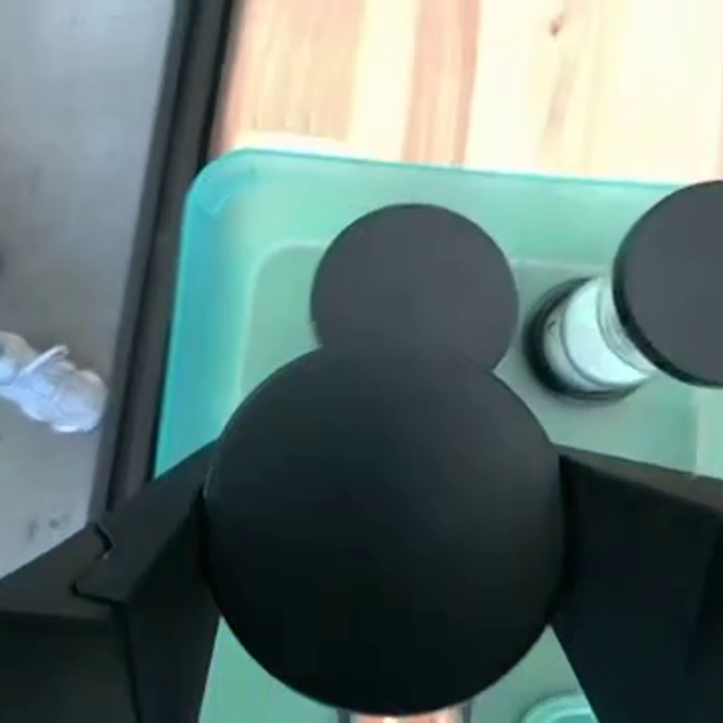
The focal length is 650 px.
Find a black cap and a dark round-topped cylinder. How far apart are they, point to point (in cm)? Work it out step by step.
Black cap: at (412, 288), depth ≈ 14.6 cm
Dark round-topped cylinder: at (711, 310), depth ≈ 14.0 cm
Gap in the image plane ≈ 6.4 cm
Depth gap = 14.6 - 14.0 = 0.6 cm
Straight-line distance = √(gap in the image plane² + depth gap²) = √(6.4² + 0.6²) = 6.4 cm
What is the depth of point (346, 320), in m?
0.147
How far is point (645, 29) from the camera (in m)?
0.252
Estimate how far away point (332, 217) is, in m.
0.250
